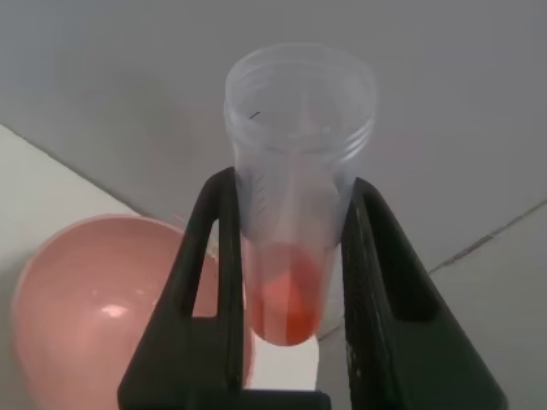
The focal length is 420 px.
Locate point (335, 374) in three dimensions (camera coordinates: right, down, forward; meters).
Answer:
(0.067, 0.183, 0.460)

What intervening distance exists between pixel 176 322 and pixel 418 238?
0.991 feet

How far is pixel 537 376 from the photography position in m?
0.419

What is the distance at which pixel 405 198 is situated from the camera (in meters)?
0.327

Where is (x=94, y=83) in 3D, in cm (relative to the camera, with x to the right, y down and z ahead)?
(-13.5, -9.1, 31.1)

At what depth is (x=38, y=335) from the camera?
0.748 ft

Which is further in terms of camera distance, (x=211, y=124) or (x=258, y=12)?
(x=211, y=124)

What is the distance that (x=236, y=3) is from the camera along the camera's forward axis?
0.260 meters

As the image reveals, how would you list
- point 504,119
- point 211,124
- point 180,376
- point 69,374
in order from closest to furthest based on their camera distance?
1. point 180,376
2. point 69,374
3. point 504,119
4. point 211,124

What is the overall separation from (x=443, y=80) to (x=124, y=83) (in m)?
0.220

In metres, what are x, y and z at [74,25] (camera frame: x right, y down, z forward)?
(-0.138, -0.125, 0.286)

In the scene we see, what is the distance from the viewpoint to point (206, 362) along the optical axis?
0.238 feet

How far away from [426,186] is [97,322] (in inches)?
9.90

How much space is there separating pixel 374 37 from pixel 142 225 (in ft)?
0.625

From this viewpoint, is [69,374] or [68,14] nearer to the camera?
[69,374]

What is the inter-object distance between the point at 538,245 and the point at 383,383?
318mm

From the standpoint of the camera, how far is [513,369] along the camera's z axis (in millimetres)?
420

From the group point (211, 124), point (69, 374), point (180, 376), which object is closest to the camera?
point (180, 376)

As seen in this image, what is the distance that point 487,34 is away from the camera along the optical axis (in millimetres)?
250

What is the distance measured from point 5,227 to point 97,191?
0.271ft

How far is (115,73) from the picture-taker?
302 millimetres

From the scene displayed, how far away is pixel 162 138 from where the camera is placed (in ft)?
1.085

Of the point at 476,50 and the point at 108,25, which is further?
the point at 108,25
